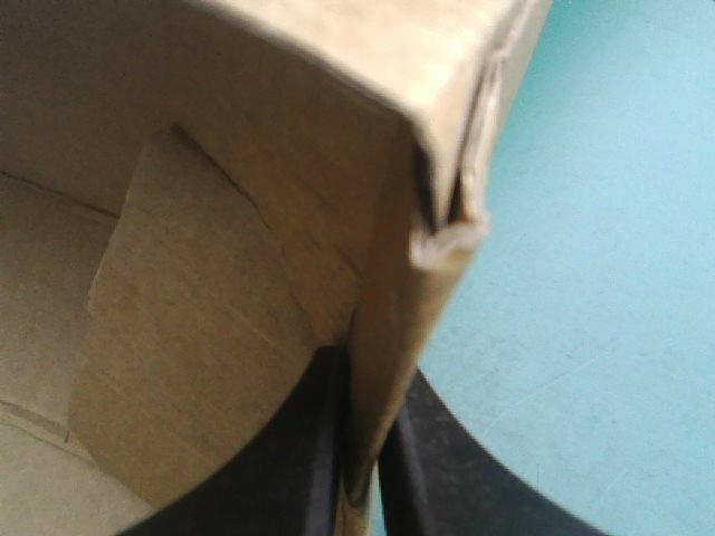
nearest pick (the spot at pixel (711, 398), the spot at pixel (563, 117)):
spot at pixel (711, 398)
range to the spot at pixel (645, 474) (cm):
23.0
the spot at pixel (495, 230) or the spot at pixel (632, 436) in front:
spot at pixel (632, 436)
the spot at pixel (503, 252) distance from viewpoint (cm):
27.7
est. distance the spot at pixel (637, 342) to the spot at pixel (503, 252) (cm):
7.3
